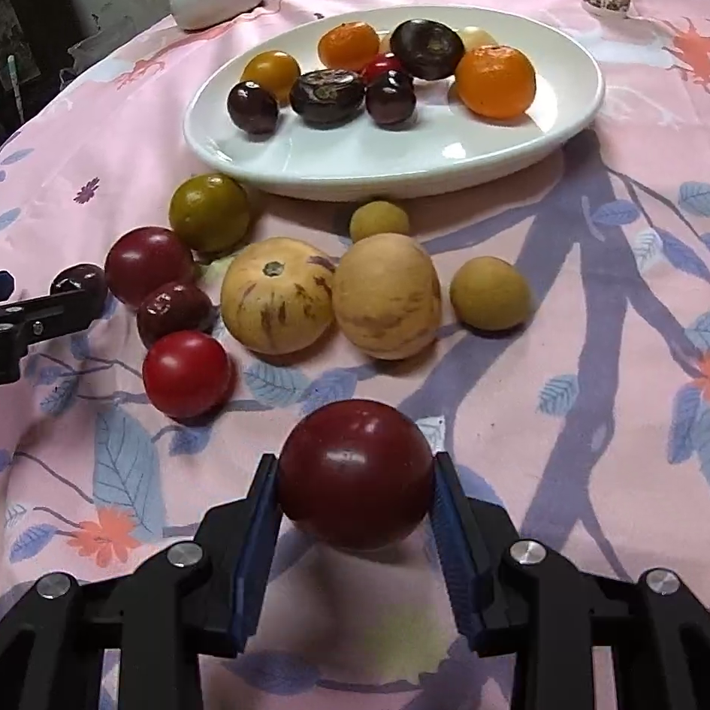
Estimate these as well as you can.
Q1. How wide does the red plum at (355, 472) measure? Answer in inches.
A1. 1.5 inches

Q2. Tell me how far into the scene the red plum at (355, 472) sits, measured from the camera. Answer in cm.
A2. 10.1 centimetres

